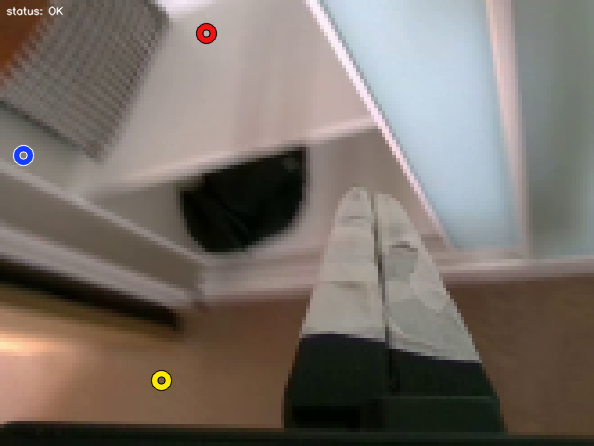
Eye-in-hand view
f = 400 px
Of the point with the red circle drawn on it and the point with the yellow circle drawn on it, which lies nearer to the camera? The point with the red circle drawn on it.
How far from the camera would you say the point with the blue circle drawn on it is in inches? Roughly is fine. 34 in.
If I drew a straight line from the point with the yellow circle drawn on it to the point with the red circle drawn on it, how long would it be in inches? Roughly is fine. 40 in.
